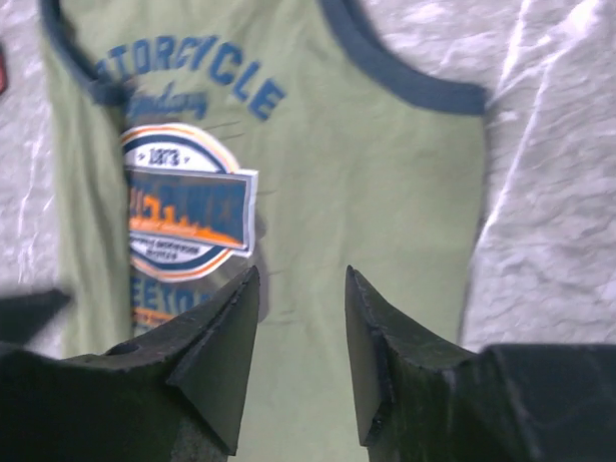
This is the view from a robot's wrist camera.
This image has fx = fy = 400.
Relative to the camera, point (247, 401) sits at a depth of 13 inches.
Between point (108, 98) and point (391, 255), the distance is 10 inches.
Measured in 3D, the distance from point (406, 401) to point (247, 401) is 12 inches.
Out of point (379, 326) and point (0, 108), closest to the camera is point (379, 326).
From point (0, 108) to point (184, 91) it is 10 inches.
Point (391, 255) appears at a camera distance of 10 inches.
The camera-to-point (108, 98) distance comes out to 13 inches.
